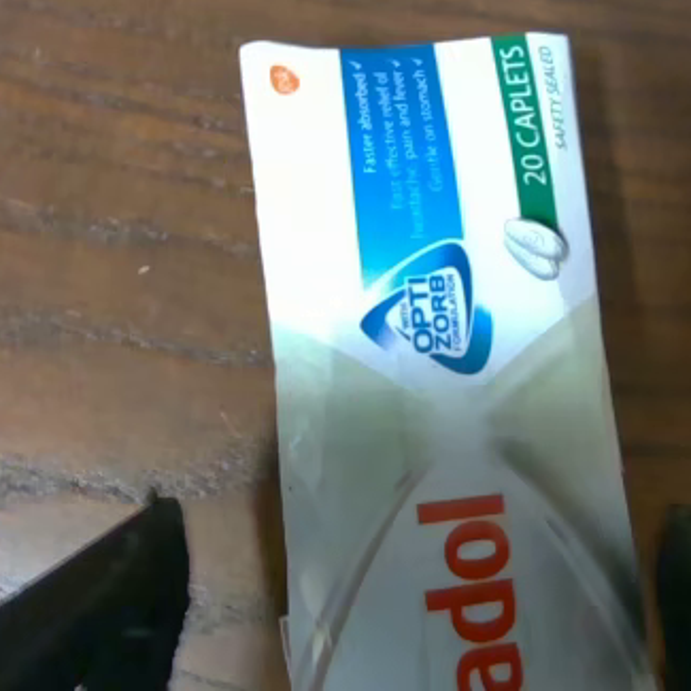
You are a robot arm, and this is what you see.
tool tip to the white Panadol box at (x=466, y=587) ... 0.9 cm
